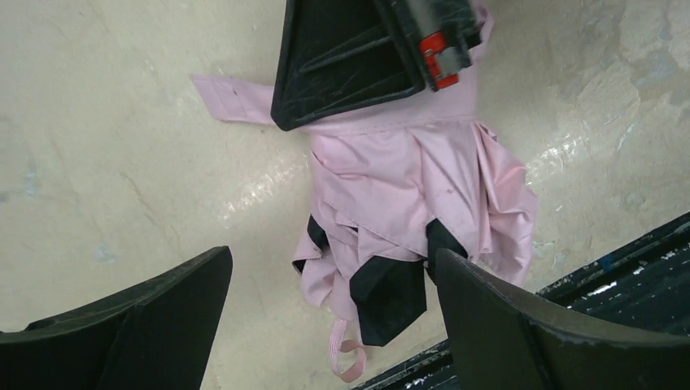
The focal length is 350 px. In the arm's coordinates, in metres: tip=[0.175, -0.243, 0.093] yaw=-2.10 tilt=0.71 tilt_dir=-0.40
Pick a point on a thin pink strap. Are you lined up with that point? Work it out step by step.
Thin pink strap: at (338, 345)
Where the gripper would land, going straight down: (342, 235)
Offset right in the image ≈ -0.008 m
Offset up in the image ≈ -0.091 m
Image right, in the arm's axes = (cos(yaw), sin(yaw)) = (cos(-2.10), sin(-2.10)) = (-0.505, -0.863)
Image up, in the arm's axes = (-sin(yaw), cos(yaw)) = (0.863, -0.505)
Move = offset right × image right + offset up × image up = -0.008 × (-0.505, -0.863) + (-0.091) × (0.863, -0.505) = (-0.074, 0.053) m
Target = tip + move = (0.175, -0.243) + (-0.074, 0.053) = (0.101, -0.190) m
Distance to move = √((-0.074)² + 0.053²) = 0.091 m
Lined up (within 0.02 m)? 0.091 ≥ 0.02, so no
